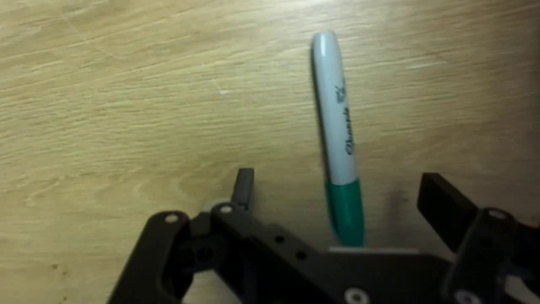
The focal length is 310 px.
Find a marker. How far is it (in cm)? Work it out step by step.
Location: (344, 196)
Opposite edges: (323, 141), (352, 137)
Size in pixels = √((352 - 323)² + (141 - 137)²) = 29 px
Physical size ≈ 1.7 cm
Distance = focal length · physical size / size in pixels = 310 · 1.7 / 29 = 18.2 cm
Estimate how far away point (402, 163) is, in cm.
20.8
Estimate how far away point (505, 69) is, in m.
0.186
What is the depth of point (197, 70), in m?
0.197
